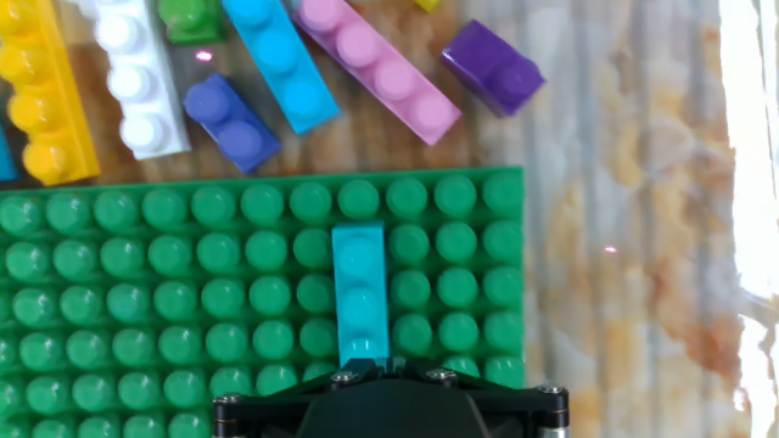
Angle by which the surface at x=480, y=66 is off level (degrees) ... 29
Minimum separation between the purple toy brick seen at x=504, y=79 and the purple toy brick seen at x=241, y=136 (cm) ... 12.2
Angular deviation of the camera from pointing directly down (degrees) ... 8
